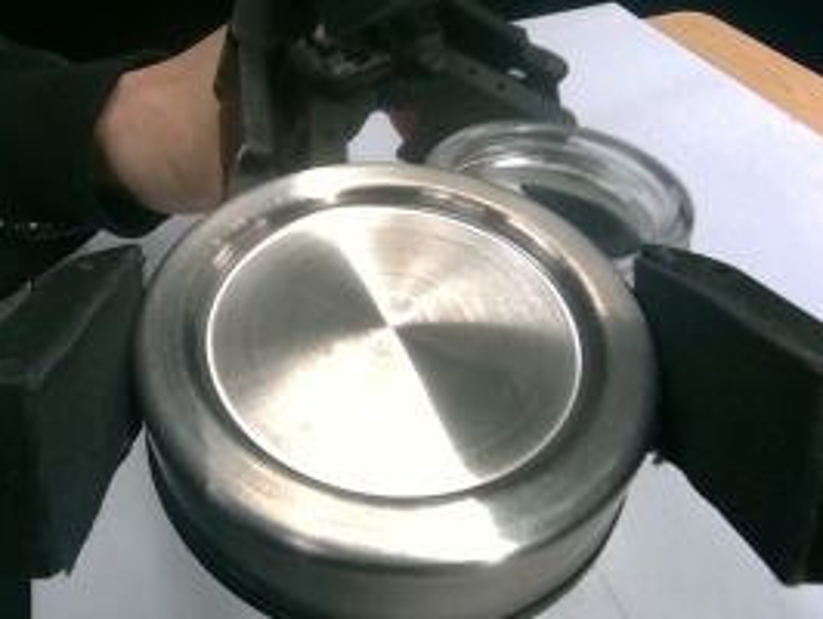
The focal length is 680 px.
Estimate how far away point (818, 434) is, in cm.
6.5
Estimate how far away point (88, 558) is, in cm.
25.6
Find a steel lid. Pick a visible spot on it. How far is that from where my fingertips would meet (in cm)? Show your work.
Where the fingertips would meet: at (379, 286), depth ~ 11.2 cm
Steel lid: at (397, 363), depth ~ 8.2 cm
Ahead = object depth - fingertip depth = 8.2 - 11.2 = -3.0 cm
Right of the fingertips ~ 0.0 cm
Down from the fingertips ~ 0.8 cm
Distance = sqrt(ahead**2 + right**2 + down**2) = sqrt((-3.0)**2 + 0.0**2 + 0.8**2) = 3.1 cm
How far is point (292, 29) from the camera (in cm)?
18.2
